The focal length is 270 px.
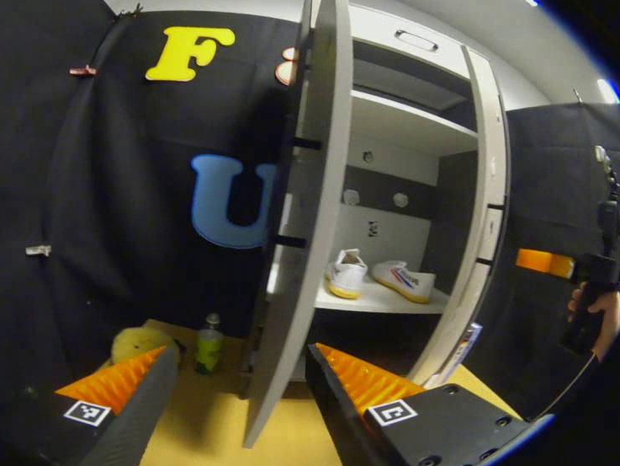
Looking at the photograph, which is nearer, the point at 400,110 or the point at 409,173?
the point at 400,110

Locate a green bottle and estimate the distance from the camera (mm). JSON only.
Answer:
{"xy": [209, 343], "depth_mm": 564}

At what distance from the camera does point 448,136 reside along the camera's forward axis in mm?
589

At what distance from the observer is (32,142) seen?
421 mm

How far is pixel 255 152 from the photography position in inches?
29.38

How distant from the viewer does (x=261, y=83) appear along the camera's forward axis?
0.729 m

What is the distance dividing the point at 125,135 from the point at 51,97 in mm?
327

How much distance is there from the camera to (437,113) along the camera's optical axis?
76.7 cm

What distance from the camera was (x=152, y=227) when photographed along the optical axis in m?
0.721

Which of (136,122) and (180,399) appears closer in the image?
(180,399)

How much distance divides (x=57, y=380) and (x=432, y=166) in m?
1.658

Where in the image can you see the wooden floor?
(206,465)

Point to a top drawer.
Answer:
[417,41]

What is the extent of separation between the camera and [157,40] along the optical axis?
2.090 feet

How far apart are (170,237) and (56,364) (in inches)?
31.64

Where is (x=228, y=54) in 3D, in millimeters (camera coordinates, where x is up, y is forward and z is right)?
(692, 695, -230)

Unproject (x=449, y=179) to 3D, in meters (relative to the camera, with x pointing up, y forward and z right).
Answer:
(0.170, 0.728, 0.437)

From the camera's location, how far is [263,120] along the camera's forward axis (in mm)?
742

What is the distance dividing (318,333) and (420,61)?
32.83 inches
